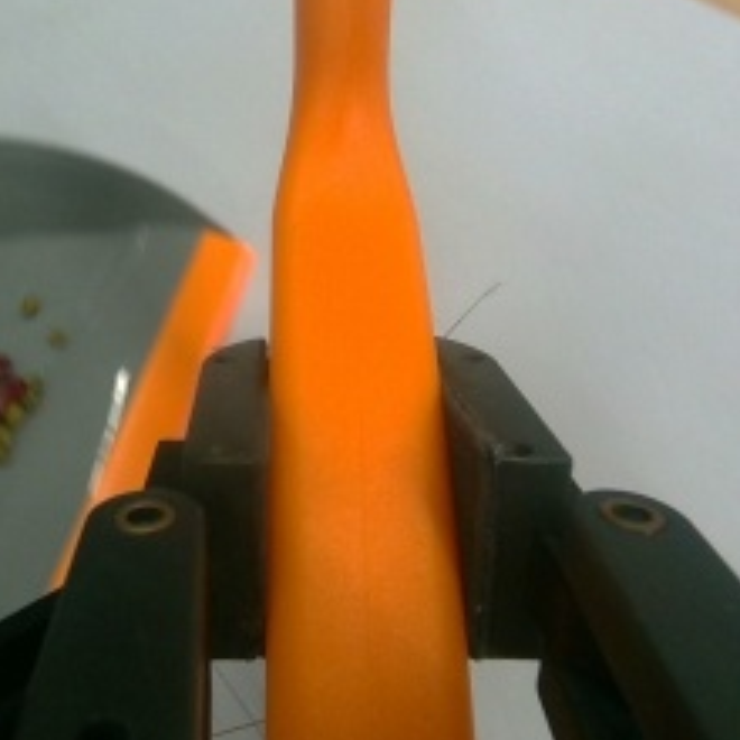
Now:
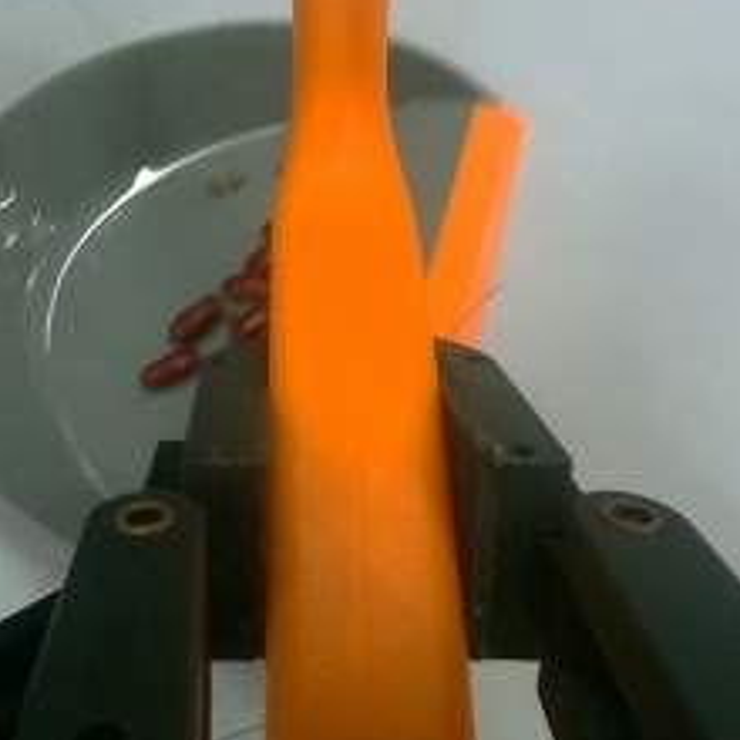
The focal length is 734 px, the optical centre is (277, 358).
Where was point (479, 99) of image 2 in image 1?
[207, 229]
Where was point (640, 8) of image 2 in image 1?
[400, 136]
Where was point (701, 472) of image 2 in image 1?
hidden
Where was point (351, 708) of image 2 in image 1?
moved
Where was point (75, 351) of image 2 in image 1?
out of view
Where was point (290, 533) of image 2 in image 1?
moved
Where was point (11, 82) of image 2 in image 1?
out of view
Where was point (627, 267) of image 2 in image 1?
hidden
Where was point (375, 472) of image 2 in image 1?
moved
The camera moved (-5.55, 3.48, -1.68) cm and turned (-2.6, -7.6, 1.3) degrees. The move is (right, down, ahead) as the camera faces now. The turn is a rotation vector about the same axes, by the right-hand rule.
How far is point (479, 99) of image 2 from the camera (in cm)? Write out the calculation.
In image 1: (207, 229)
Lens distortion: small
Corrected for the turn = (207, 229) rotated by (2.6, 7.6, -1.3) degrees = (301, 195)
Parallax in x = 301 − 479 = -178 px
Pixels from centre = 301 − 277 = 24 px
Depth = (focal length × move right − pixels from centre × move ahead) / parallax = (734 × (-5.55) − 24 × (-1.68)) / (-178) = (-4073.7 − (-40.32)) / (-178) = -4033.38 / (-178) = 22.7 cm
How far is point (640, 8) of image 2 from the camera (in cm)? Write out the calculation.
In image 1: (400, 136)
Lens distortion: small
Corrected for the turn = (400, 136) rotated by (2.6, 7.6, -1.3) degrees = (500, 87)
Parallax in x = 500 − 640 = -140 px
Pixels from centre = 500 − 277 = 223 px
Depth = (focal length × move right − pixels from centre × move ahead) / parallax = (734 × (-5.55) − 223 × (-1.68)) / (-140) = (-4073.7 − (-374.64)) / (-140) = -3699.06 / (-140) = 26.4 cm
